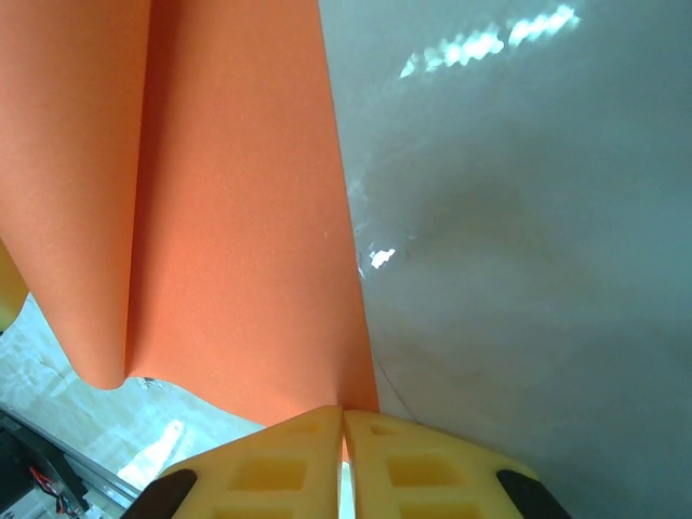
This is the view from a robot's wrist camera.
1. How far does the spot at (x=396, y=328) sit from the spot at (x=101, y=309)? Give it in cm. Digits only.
7.1
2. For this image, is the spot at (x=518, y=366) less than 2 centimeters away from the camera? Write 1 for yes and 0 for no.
0
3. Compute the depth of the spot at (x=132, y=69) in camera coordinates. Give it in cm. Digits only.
6.3
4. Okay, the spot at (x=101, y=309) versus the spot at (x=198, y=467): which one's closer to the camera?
spot at (x=198, y=467)
